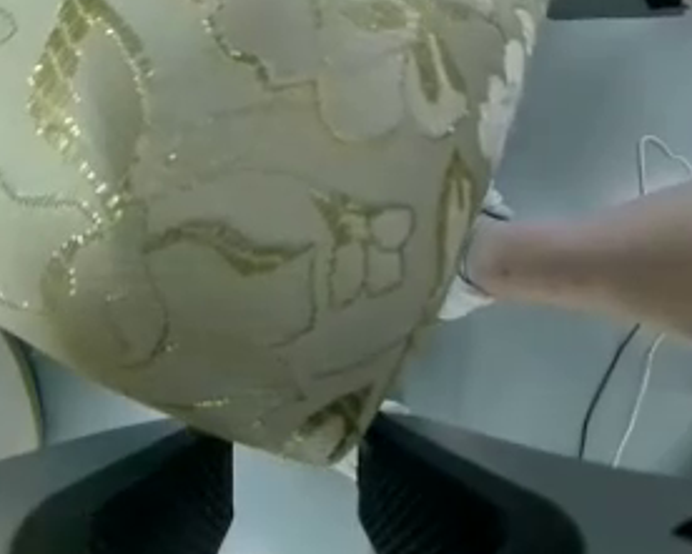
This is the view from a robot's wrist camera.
Input: Determine whether the spot at (615, 201) is located at a distance greater than 100 cm from the camera.
A) No
B) Yes
Output: A
Input: Determine whether the spot at (525, 414) is located at a distance greater than 30 cm from the camera.
A) Yes
B) No
Output: A
Input: Determine whether the spot at (525, 382) is located at a distance greater than 100 cm from the camera.
A) Yes
B) No
Output: B
Input: Determine whether the spot at (572, 354) is located at a distance greater than 100 cm from the camera.
A) No
B) Yes
Output: A
Input: Determine whether the spot at (577, 41) is located at a distance greater than 42 cm from the camera.
A) Yes
B) No
Output: A
Input: Determine whether the spot at (608, 387) is located at a distance greater than 150 cm from the camera.
A) Yes
B) No
Output: B
Input: how far the spot at (608, 387) from the spot at (615, 201)
A) 38.2 cm
B) 82.1 cm
Output: A
Input: Would you say the spot at (66, 409) lies more than 17 cm from where the camera is?
A) Yes
B) No
Output: A
